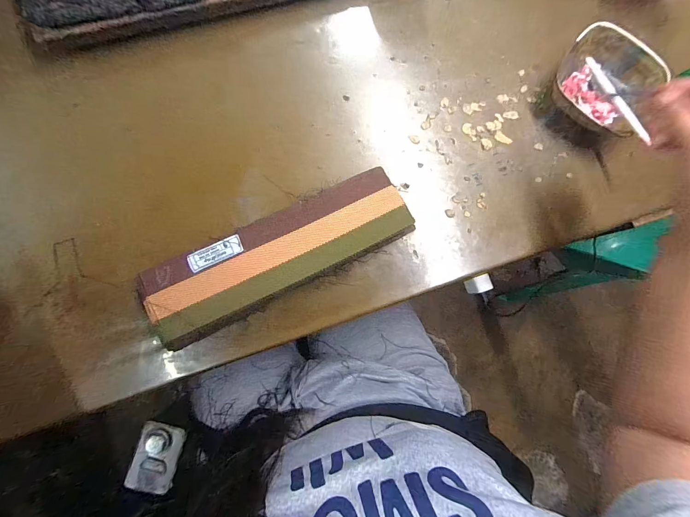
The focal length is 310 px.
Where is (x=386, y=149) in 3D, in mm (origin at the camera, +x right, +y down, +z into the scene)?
(54, -141, 398)

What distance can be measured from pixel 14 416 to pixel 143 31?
46.8cm

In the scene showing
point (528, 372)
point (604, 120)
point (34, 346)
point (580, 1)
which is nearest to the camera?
point (34, 346)

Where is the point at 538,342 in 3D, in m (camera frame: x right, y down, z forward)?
(0.704, 0.306, 1.127)

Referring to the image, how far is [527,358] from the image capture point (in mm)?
1136

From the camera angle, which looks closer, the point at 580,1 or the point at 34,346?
the point at 34,346

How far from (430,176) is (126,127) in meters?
0.391

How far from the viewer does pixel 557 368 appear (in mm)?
1105

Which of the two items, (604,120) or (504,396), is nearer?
(604,120)

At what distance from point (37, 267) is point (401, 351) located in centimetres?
47.3

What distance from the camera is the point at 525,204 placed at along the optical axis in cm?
40.3

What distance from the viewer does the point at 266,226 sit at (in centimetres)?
33.8

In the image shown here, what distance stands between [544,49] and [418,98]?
19.8cm

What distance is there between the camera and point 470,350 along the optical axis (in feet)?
3.741

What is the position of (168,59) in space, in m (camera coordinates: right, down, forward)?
(-0.224, -0.254, 0.394)

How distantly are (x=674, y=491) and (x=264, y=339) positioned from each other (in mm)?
361

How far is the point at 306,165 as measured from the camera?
1.280 ft

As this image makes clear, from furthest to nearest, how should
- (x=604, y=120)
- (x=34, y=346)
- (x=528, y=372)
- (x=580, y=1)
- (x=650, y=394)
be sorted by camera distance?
(x=528, y=372), (x=580, y=1), (x=604, y=120), (x=34, y=346), (x=650, y=394)

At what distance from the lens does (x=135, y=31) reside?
0.376 meters

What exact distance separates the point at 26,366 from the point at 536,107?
2.311 feet

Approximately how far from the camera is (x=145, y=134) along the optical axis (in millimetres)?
393

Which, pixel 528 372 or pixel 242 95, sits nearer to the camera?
pixel 242 95

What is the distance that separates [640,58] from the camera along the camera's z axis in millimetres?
400
